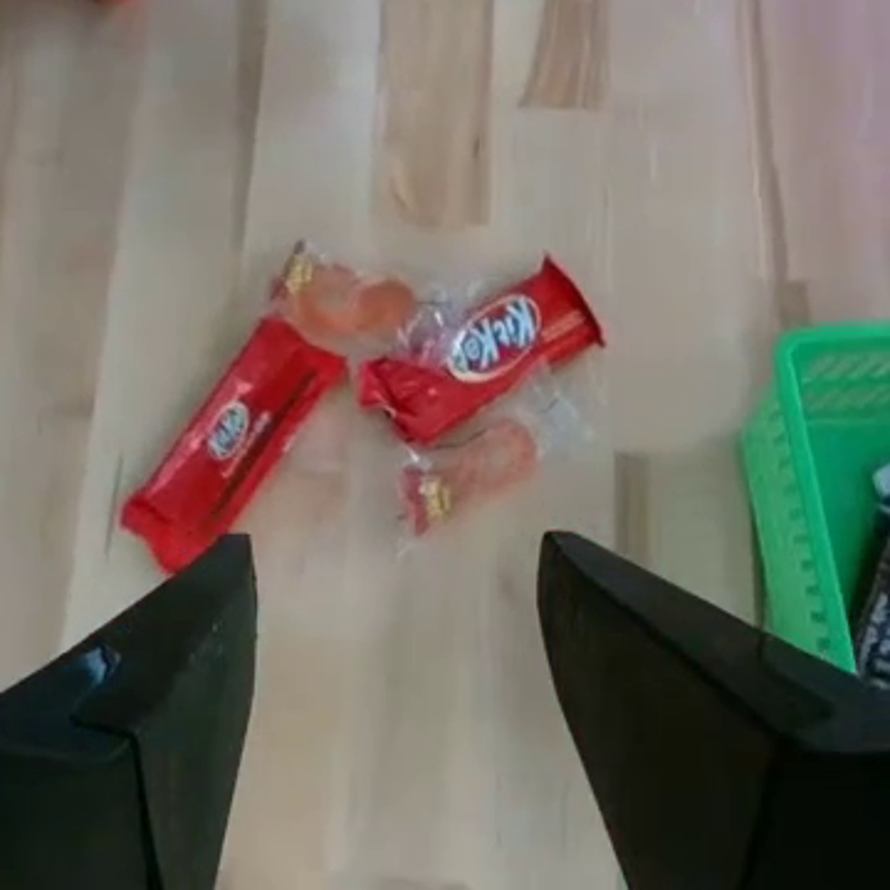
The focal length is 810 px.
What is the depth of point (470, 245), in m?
0.286
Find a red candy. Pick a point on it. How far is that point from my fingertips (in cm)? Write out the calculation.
Where the fingertips would meet: pixel (420, 579), depth ≈ 10.9 cm
Red candy: pixel (184, 508), depth ≈ 26.0 cm
Ahead = object depth − fingertip depth = 26.0 − 10.9 = 15.1 cm
Right of the fingertips ≈ -6.2 cm
Down from the fingertips ≈ 0.3 cm
Total distance = √(ahead² + right² + down²) = √(15.1² + (-6.2)² + 0.3²) = 16.3 cm
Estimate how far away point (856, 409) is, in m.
0.254
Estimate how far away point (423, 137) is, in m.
0.296
